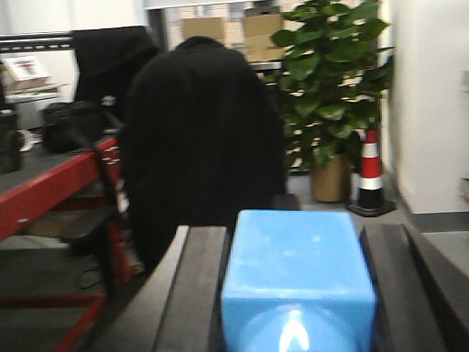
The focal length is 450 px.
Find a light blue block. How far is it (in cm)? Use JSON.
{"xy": [297, 264], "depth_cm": 9.2}
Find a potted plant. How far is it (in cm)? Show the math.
Position in the image: (333, 69)
Opposite edges: (281, 62), (390, 79)
Span in the image = √((390 - 281)² + (79 - 62)²) = 110 px
True span ≈ 70.7 cm
Depth = focal length · true span / span in the image = 450 · 70.7 / 110 = 289.2 cm
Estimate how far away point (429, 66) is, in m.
2.313
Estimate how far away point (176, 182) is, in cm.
148.3
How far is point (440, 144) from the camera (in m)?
2.380
